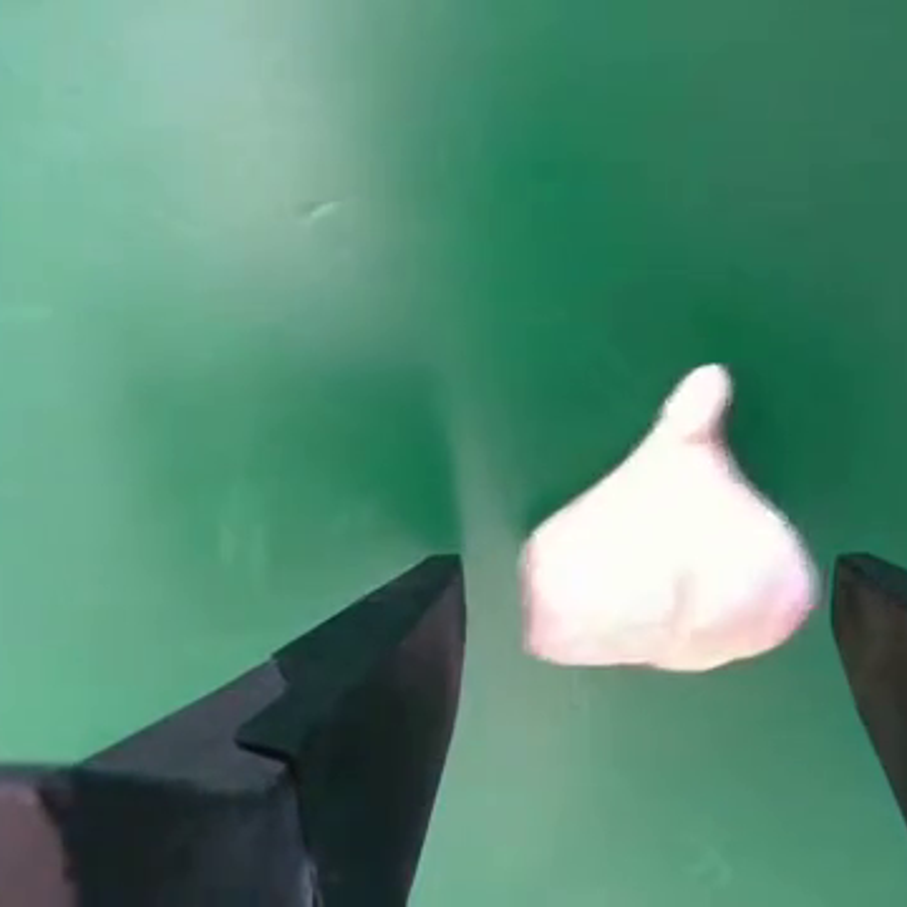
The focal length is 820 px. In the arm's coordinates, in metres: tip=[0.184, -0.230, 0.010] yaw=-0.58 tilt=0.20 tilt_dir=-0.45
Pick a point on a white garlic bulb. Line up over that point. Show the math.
White garlic bulb: pixel (671, 555)
Where the gripper would land: (648, 603)
Gap right in the image ≈ 0.002 m
Gap up in the image ≈ 0.008 m
Image right, in the arm's axes = (cos(yaw), sin(yaw)) = (cos(-0.58), sin(-0.58)) = (0.836, -0.548)
Image up, in the arm's axes = (-sin(yaw), cos(yaw)) = (0.548, 0.836)
Move = gap right * image right + gap up * image up = 0.002 * (0.836, -0.548) + 0.008 * (0.548, 0.836) = (0.006, 0.006) m
Target = tip + move = (0.184, -0.230) + (0.006, 0.006) = (0.190, -0.224) m
Length of the move = sqrt(0.006^2 + 0.006^2) = 0.008 m
Already lined up (within 0.02 m)? 0.008 < 0.02, so yes
